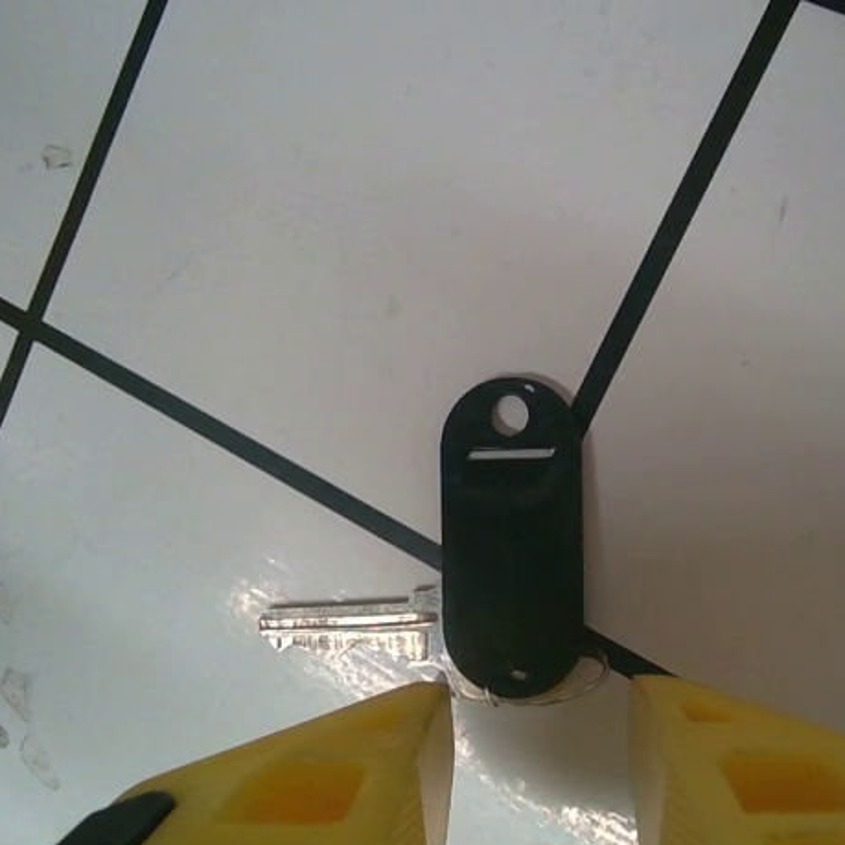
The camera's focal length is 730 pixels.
1. Is the keys within 0.02 m of the gripper's line of approach?
No
2. How far is the black oval tag from the tool's pointing line, up or down, in the wrist camera image? A rough figure will do.
0.01 m up
3. With 0.04 m more along my pointing direction, would I still be short of the keys?
No
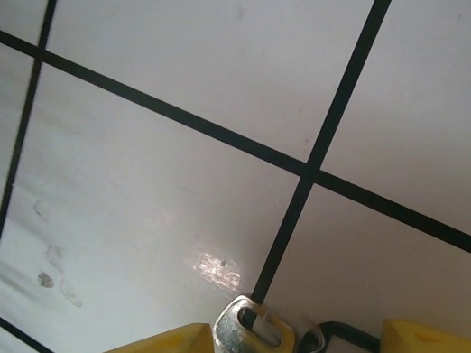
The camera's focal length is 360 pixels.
4. Is the key at (253,336) within 0.04 m of the gripper's line of approach?
Yes
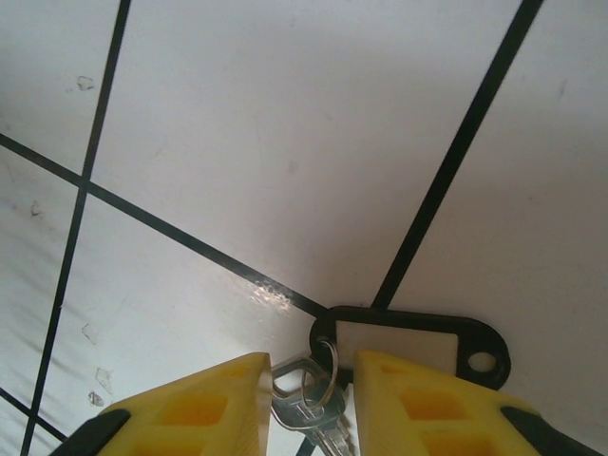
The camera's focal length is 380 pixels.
5. Is the keys at (316,407) within 0.039 m of the gripper's line of approach?
Yes
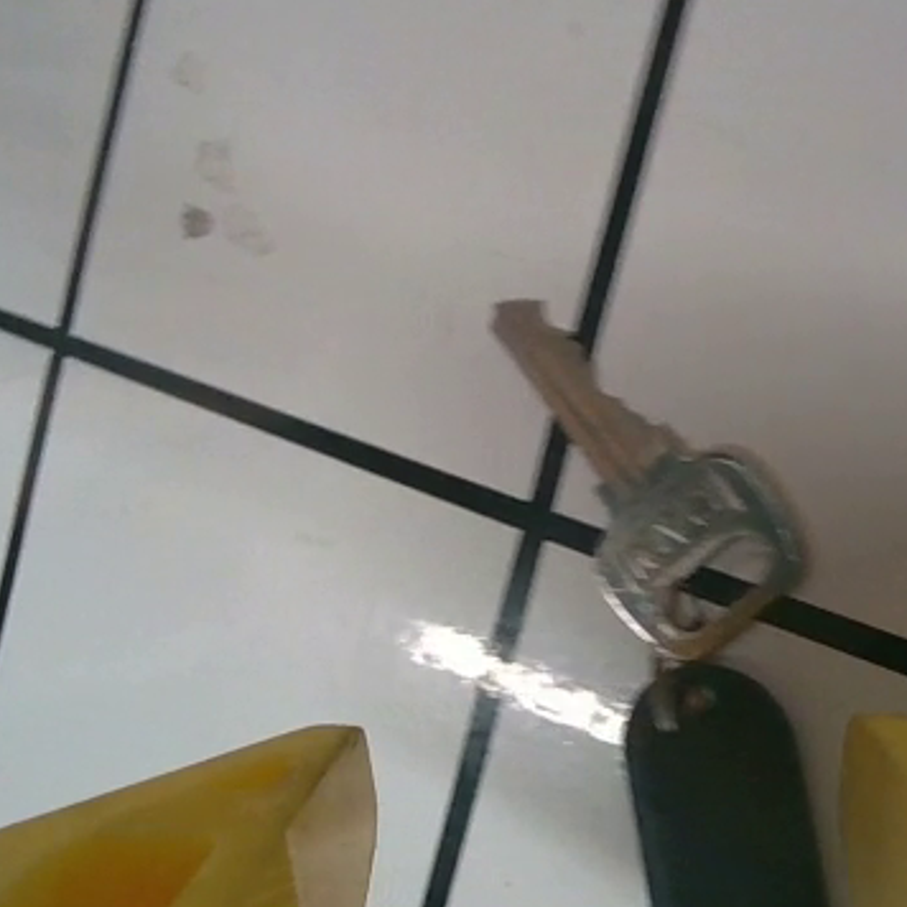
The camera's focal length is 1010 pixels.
6. Is the dark tag at (722,842) within 0.016 m of the gripper's line of approach?
No
